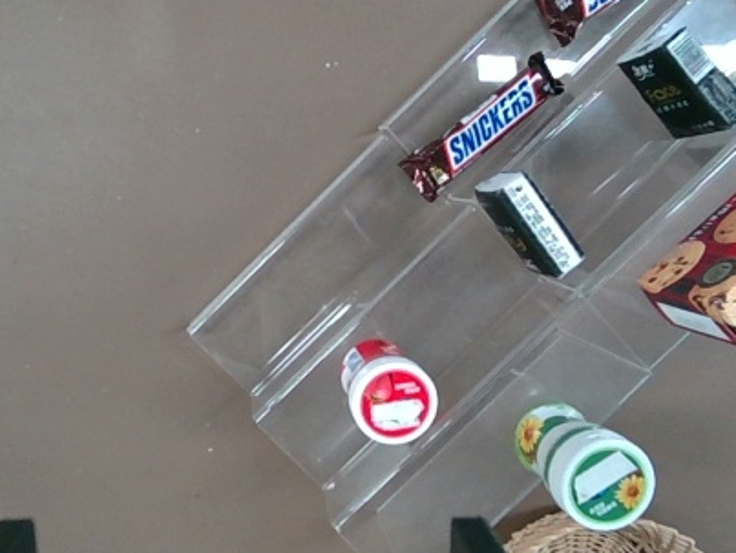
camera to pixel (216,460) distance pls
No need to be exact.
616mm.

I need the actual distance from pixel (19,125) to pixel (201,214), not the on-screen one. No need to be exact.
163mm.

Give the depth of pixel (346,373) relative to the camera. No need to be exact.
456mm.

How far back from the lens is pixel (19,125)? No need to be exact.
562mm.

What's the depth to pixel (2,307)? No need to be exact.
578mm.

Work out how far pixel (152,413) is from pixel (346,373). No need to be exact.
232mm.

the depth at pixel (139,20)? No need to be exact.
565mm.

From this vantage point, how far off is pixel (201,214)? No need to be exact.
592mm.

